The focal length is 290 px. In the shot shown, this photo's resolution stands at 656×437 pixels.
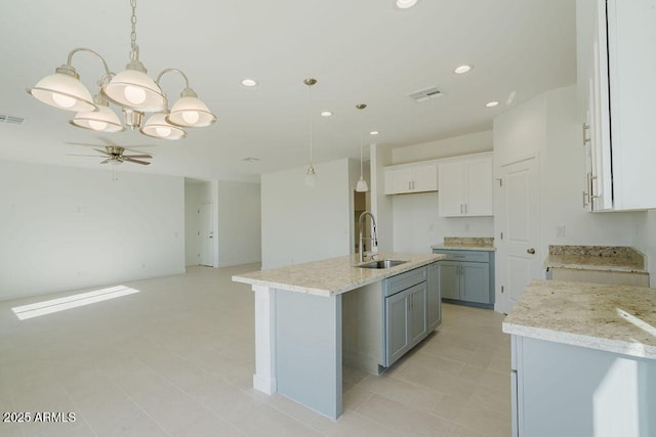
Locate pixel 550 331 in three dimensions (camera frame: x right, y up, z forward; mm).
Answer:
(868, -439, 1137)

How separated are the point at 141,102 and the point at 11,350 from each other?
3.68m

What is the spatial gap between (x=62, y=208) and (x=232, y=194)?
4.04 meters

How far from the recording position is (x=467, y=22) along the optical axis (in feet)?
6.87

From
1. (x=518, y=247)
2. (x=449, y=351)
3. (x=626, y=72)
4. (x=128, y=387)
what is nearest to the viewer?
(x=626, y=72)

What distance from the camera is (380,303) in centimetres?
252

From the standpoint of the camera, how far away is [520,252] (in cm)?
379

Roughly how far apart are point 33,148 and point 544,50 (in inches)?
286

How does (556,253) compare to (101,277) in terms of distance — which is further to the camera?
(101,277)

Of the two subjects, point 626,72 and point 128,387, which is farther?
point 128,387

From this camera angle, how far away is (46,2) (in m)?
1.81

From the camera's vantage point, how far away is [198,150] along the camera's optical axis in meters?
5.53

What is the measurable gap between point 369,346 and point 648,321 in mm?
1862

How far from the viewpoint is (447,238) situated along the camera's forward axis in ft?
16.9

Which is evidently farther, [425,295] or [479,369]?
[425,295]

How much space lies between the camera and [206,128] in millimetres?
4262

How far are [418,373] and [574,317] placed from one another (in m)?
1.67

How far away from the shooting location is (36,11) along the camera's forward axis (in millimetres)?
1890

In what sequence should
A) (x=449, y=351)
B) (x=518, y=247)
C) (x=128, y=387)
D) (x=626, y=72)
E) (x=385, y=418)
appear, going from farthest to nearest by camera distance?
(x=518, y=247) > (x=449, y=351) > (x=128, y=387) > (x=385, y=418) > (x=626, y=72)

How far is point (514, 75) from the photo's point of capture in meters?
2.92

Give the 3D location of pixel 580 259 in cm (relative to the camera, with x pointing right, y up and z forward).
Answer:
(268, -44, 310)

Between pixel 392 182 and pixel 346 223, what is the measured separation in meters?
1.51

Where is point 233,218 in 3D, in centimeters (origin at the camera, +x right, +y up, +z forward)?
(-299, 0, 921)
